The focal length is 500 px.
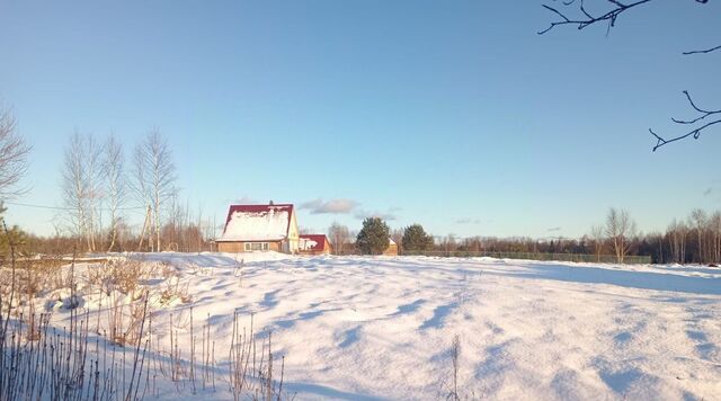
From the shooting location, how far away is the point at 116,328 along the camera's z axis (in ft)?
20.3

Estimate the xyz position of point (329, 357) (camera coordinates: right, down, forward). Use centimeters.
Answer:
(-35, 179, 571)

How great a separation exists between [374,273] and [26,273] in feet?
22.0

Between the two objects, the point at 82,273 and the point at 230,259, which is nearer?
the point at 82,273

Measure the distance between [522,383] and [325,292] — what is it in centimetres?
427

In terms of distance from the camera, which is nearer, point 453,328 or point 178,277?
point 453,328

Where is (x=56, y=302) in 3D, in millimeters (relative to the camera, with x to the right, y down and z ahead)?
(-4753, 1596, 7859)

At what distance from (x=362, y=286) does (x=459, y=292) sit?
1805 millimetres

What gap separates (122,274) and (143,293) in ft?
3.28

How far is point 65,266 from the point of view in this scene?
11.4 m

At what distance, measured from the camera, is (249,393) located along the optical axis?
4273 mm

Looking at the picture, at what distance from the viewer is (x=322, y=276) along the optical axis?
10344mm

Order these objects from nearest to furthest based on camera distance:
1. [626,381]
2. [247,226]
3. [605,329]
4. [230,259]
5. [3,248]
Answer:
[626,381]
[605,329]
[3,248]
[230,259]
[247,226]

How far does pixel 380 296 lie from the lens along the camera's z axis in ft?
26.8

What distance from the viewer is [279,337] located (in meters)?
6.22

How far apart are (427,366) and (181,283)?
570 cm

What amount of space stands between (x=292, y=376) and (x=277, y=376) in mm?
152

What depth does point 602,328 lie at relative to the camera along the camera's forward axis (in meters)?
6.17

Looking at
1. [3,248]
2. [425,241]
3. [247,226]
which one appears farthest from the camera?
[425,241]

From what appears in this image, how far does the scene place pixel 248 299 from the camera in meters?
8.12

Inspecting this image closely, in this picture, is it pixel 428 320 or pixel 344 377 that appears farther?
pixel 428 320

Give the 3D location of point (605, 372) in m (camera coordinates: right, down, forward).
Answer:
(2.45, 1.72, 5.02)

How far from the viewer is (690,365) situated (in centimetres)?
507
